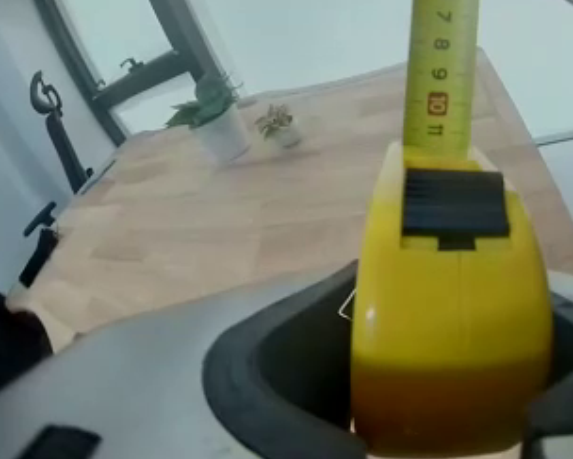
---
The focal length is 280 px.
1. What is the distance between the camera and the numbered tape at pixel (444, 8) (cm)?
approximately 7.2 cm
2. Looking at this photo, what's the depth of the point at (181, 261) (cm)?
approximately 50.0 cm
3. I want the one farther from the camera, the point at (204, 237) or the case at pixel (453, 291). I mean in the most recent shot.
the point at (204, 237)
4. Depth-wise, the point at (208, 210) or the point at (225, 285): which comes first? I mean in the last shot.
the point at (225, 285)
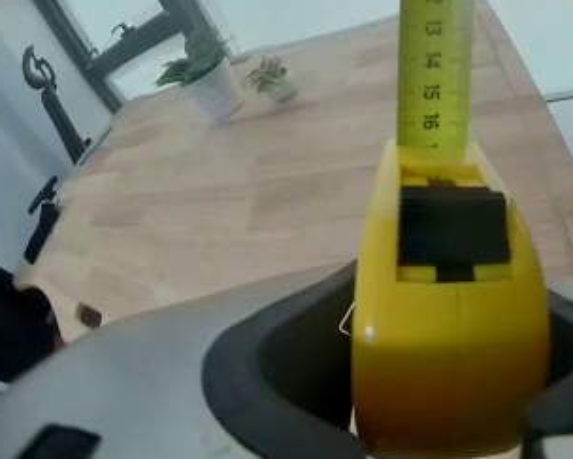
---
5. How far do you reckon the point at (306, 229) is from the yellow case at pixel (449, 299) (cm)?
approximately 26.7 cm
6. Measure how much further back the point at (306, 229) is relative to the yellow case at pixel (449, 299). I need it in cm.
approximately 26.6 cm
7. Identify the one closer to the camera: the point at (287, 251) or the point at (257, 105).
the point at (287, 251)
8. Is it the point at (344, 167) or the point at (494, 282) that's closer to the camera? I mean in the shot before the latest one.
the point at (494, 282)
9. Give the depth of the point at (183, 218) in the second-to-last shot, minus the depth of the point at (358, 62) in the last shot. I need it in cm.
12.5 cm
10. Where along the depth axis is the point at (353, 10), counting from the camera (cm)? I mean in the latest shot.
approximately 81.9 cm
